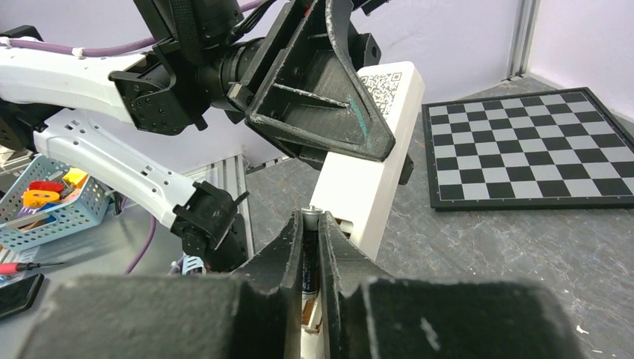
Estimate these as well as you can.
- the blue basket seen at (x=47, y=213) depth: 0.64 m
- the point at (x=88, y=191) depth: 0.68 m
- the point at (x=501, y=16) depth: 0.73 m
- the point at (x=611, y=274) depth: 0.39 m
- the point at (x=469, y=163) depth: 0.56 m
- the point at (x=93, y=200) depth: 0.69 m
